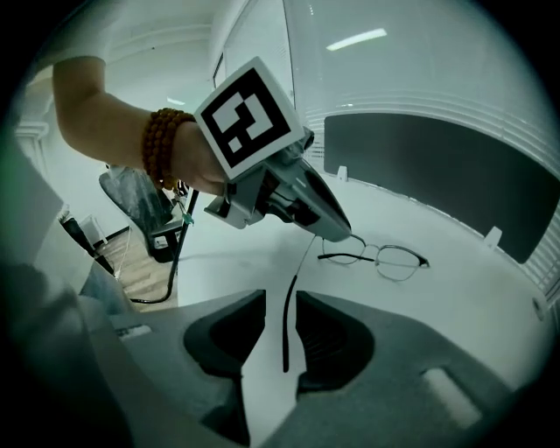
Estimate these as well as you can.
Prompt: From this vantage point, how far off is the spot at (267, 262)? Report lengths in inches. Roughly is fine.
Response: 8

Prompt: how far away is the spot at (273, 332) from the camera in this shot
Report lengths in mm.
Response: 115

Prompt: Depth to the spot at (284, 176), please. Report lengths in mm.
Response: 117

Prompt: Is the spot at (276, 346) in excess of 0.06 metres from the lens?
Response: yes

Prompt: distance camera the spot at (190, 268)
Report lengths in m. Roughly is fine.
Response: 0.19

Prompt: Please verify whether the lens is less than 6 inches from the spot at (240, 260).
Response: no

